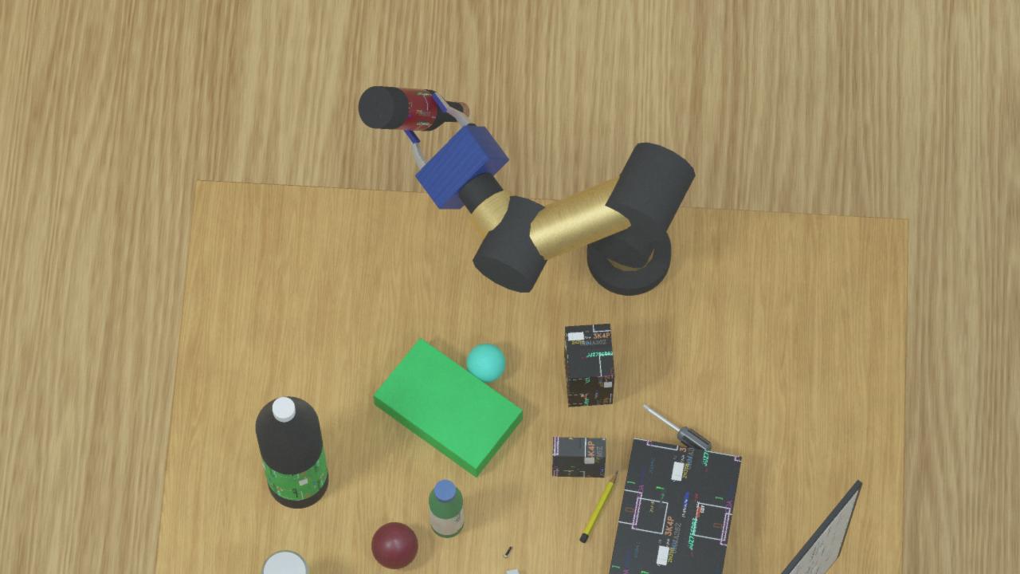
Input: The box seen at <589, 365> — depth?
Output: About 458 centimeters.
Input: depth from camera for the screwdriver seen at <684, 434>
Output: Estimated at 465 centimeters.
Input: Could you estimate how far the pencil seen at <598, 509> is from the camera?
Output: 462 centimeters from the camera.
